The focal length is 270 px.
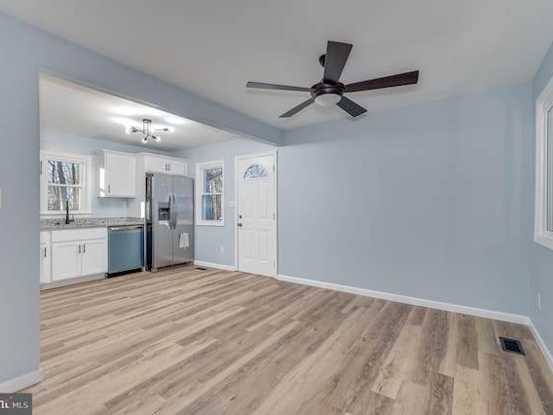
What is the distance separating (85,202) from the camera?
503 centimetres

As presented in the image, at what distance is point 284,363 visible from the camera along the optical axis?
2.13 metres

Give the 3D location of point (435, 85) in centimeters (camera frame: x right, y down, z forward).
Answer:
(170, -131, 289)

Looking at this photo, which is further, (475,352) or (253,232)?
(253,232)

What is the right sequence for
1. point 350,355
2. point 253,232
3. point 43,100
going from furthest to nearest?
point 253,232
point 43,100
point 350,355

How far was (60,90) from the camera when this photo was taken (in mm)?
2970

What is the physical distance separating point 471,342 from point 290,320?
66.8 inches

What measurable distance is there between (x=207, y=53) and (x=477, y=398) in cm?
324

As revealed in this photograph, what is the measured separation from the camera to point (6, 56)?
1790 millimetres

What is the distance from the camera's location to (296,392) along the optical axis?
181 cm

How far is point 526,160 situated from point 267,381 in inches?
130

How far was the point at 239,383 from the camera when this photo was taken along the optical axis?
1894mm

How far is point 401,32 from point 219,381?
2886mm

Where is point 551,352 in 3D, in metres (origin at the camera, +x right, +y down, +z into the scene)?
(2.14, 1.12, 2.10)

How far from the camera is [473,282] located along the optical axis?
10.1 feet

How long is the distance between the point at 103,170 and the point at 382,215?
4.88 meters

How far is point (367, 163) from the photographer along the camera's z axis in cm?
376

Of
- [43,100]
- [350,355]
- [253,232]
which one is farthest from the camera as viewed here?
[253,232]

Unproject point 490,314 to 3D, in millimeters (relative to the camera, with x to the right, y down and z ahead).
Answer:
(2359, 1177, 2982)

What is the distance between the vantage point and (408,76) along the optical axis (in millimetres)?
1959

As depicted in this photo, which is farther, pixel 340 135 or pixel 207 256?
pixel 207 256

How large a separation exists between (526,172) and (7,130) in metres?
4.52

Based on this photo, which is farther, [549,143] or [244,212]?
[244,212]
